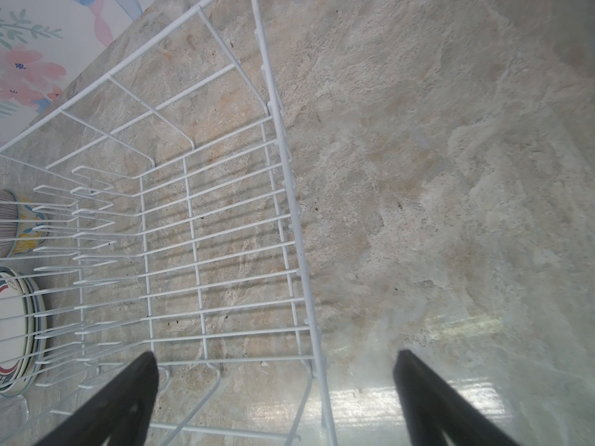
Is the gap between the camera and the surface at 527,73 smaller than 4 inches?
No.

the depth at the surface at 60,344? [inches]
Roughly 15.2 inches.

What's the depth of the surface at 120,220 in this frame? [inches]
Roughly 14.4 inches.

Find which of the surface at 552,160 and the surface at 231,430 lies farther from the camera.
The surface at 231,430.

